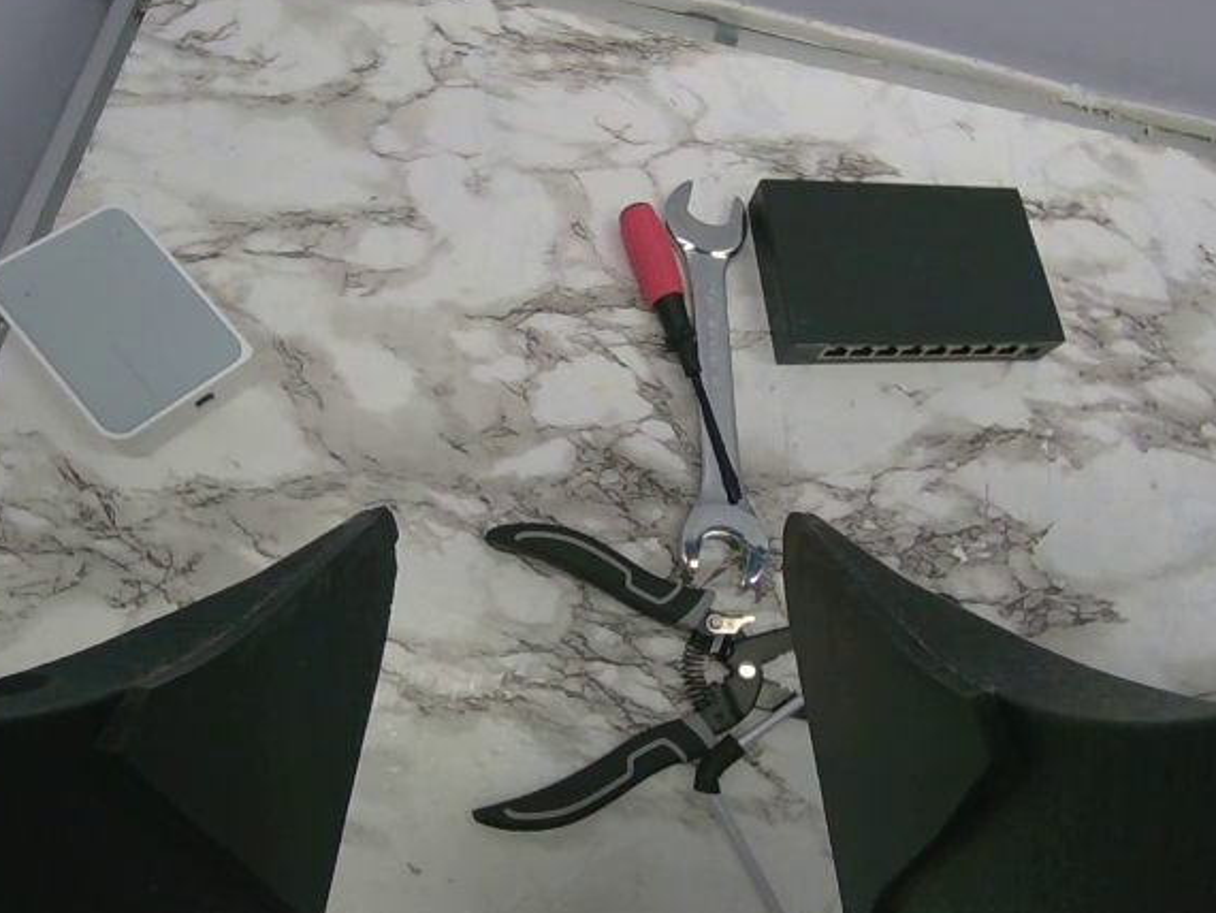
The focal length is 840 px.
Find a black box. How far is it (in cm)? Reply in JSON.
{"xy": [877, 271], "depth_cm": 44.1}
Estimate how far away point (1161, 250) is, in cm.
51.8
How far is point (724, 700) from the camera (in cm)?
35.9
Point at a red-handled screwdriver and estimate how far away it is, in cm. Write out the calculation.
Pixel: (649, 246)
Edge pixels: (636, 206), (734, 501)
Size in the image = sqrt((734 - 636)^2 + (501 - 206)^2) = 311 px
Physical size ≈ 16.4 cm
Distance from the camera = focal length * physical size / size in the image = 840 * 16.4 / 311 = 44.3 cm
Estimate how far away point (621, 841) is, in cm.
33.9
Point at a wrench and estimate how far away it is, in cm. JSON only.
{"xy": [707, 244], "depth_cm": 44.9}
